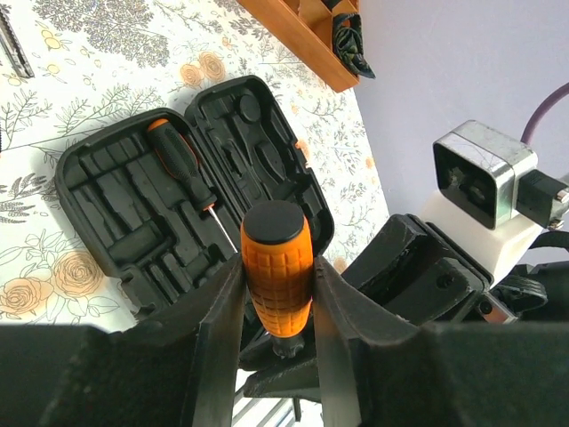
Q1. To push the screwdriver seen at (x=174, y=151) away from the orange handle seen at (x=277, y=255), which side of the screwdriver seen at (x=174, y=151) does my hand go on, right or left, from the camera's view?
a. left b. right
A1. b. right

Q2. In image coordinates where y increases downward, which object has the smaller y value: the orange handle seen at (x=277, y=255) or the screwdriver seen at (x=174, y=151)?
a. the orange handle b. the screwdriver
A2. b. the screwdriver

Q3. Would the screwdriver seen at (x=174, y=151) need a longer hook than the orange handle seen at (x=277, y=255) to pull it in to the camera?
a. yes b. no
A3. a. yes

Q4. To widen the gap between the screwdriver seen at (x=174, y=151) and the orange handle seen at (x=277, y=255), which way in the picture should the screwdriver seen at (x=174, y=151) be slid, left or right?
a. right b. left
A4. b. left

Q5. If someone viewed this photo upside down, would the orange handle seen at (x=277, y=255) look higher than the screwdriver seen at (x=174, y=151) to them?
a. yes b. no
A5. a. yes

